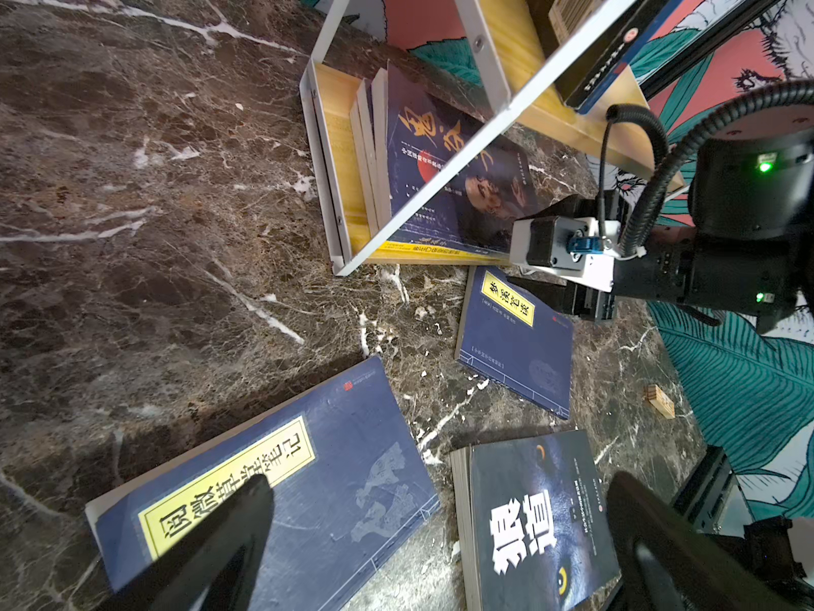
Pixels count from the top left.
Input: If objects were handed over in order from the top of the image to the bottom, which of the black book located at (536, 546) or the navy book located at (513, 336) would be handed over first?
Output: the navy book
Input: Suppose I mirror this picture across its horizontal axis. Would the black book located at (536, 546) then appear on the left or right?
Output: right
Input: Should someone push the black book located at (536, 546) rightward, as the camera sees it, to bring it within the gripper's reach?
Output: no
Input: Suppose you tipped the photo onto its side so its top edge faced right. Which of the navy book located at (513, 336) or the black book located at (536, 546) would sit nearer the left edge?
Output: the black book
